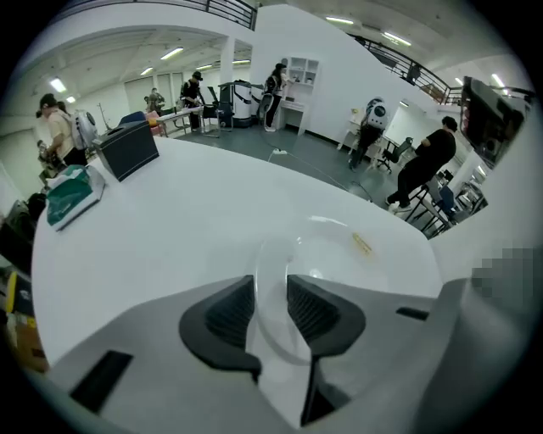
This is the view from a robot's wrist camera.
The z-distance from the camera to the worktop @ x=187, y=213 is 17cm.
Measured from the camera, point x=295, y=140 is 261cm away.
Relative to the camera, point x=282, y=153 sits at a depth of 205cm.
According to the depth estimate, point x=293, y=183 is 24cm from the camera.
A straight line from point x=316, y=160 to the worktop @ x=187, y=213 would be 234cm long.
